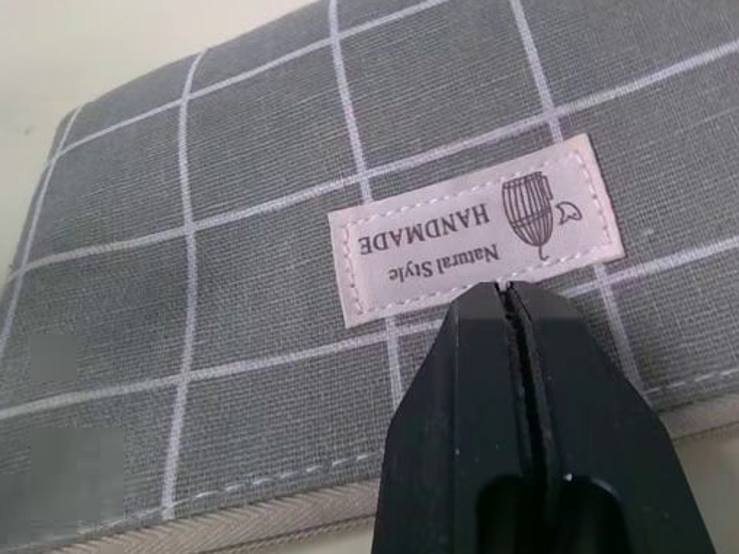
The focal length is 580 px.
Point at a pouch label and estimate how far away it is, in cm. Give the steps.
Pixel: (476, 229)
Edges: (334, 271), (607, 194)
Apparent size = √((607 − 334)² + (271 − 194)²) = 284 px
True size ≈ 5.3 cm
Distance = focal length × true size / apparent size = 580 × 5.3 / 284 = 10.8 cm
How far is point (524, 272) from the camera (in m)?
0.102
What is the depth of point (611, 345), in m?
0.094
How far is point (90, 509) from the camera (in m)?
0.104
